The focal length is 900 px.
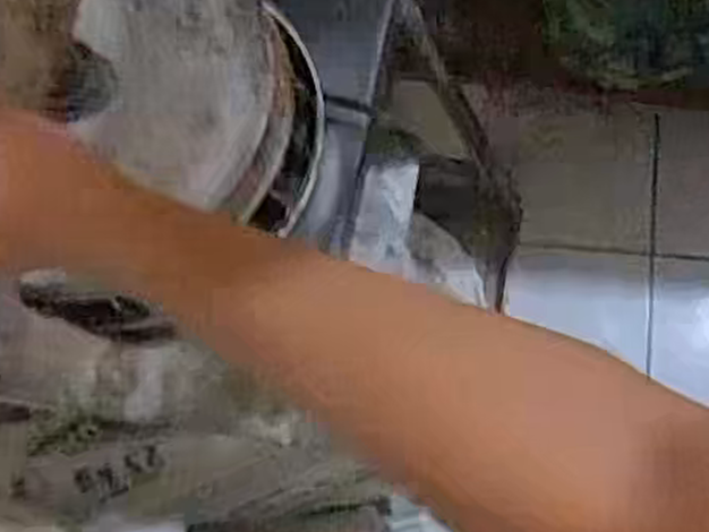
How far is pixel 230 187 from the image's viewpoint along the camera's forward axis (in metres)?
0.703

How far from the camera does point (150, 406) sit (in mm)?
763

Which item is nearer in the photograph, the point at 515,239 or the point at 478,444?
the point at 478,444

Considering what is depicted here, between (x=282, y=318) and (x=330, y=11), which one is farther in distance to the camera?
(x=330, y=11)

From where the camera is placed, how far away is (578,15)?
47.04 inches

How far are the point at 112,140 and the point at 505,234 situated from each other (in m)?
0.889

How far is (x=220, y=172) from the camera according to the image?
702 millimetres

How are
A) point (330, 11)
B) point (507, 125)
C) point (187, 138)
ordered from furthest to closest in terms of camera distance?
1. point (507, 125)
2. point (330, 11)
3. point (187, 138)

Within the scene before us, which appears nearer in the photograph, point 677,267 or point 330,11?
point 330,11

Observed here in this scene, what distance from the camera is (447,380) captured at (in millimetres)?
358

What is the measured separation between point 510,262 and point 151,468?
646mm

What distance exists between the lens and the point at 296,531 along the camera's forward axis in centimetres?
113.0

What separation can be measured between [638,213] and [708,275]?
6.23 inches

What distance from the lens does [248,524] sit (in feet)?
3.684

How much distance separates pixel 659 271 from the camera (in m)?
1.461

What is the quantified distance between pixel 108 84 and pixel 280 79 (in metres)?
0.121

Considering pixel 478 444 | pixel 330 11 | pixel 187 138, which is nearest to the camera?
pixel 478 444

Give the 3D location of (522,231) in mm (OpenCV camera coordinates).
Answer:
(277, -56, 1473)

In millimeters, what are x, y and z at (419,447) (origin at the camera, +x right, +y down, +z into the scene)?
(25, 68, 347)

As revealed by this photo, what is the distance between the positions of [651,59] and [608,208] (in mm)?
313

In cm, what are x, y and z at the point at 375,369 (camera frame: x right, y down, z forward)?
(0.9, 4.0, 36.2)

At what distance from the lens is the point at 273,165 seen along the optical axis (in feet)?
2.313

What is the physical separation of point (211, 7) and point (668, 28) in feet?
2.437
